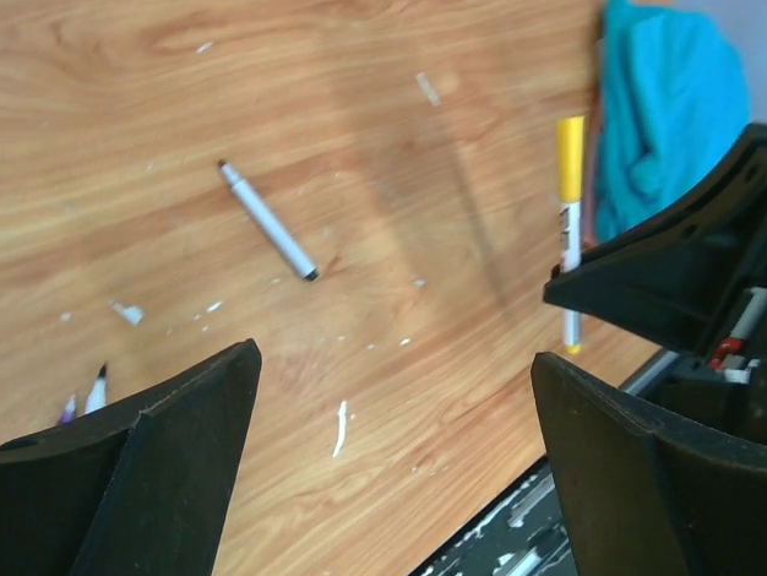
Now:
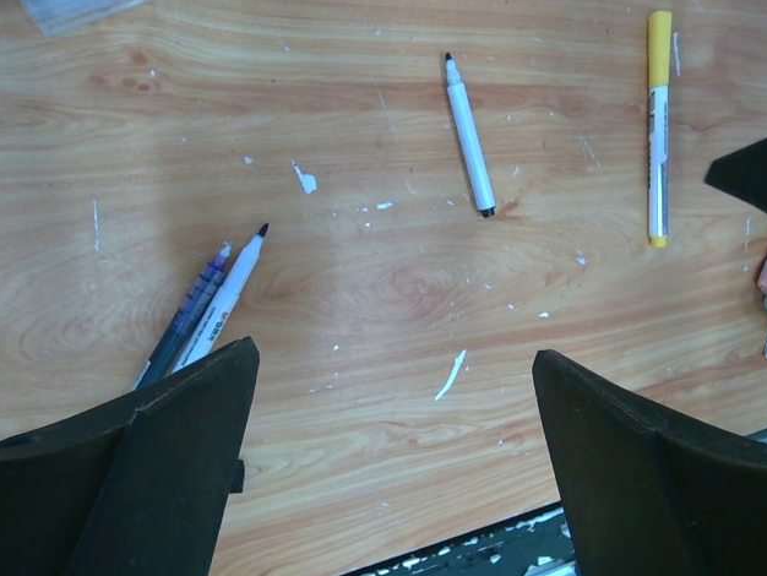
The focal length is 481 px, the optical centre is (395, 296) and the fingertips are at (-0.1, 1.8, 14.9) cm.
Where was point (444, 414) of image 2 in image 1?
[349, 466]
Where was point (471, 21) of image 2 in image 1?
[232, 127]
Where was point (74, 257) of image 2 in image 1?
out of view
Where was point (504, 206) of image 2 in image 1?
[327, 265]
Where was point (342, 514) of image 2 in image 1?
out of view
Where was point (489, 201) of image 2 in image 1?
[309, 267]
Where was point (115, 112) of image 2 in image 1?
out of view
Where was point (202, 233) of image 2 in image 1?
[41, 398]
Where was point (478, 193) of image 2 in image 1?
[296, 263]
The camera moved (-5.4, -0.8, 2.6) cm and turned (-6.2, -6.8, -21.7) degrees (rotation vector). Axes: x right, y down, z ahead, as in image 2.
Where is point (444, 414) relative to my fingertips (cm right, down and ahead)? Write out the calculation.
Match in image 1: (349, 466)
Lens distortion: small
Without the rotation = (349, 466) rotated by (6.2, 6.8, 21.7) degrees = (358, 392)
Disparity in x = 358 - 444 = -86 px
Pixels from centre = 358 - 395 = -37 px
Depth = (focal length * move right - pixels from centre * move ahead) / disparity = (481 * (-5.4) - (-37) * 2.6) / (-86) = (-2597.4 - (-96.2)) / (-86) = -2501.2 / (-86) = 29.1 cm
Right of the camera = (x - centre x) * depth / focal length = (444 - 395) * 29.1 / 481 = 3.0 cm
Down from the camera = (y - centre y) * depth / focal length = (414 - 296) * 29.1 / 481 = 7.1 cm
From the fingertips = (right, down, depth) - fingertips = (3.0, 7.1, 29.1) - (-0.1, 1.8, 14.9) = (3.1, 5.3, 14.2) cm
Between the fingers? no
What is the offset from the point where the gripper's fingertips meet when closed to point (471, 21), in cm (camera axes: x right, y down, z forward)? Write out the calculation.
Match in image 1: (232, 127)
Lens distortion: small
Without the rotation = (232, 127) rotated by (6.2, 6.8, 21.7) degrees = (370, 32)
Disparity in x = 370 - 471 = -101 px
Pixels from centre = 370 - 395 = -25 px
Depth = (focal length * move right - pixels from centre * move ahead) / disparity = (481 * (-5.4) - (-25) * 2.6) / (-101) = (-2597.4 - (-65)) / (-101) = -2532.4 / (-101) = 25.1 cm
Right of the camera ~ 4.0 cm
Down from the camera ~ -14.5 cm
From the fingertips = (right, down, depth) - fingertips = (4.0, -14.5, 25.1) - (-0.1, 1.8, 14.9) = (4.1, -16.3, 10.2) cm
Between the fingers? no
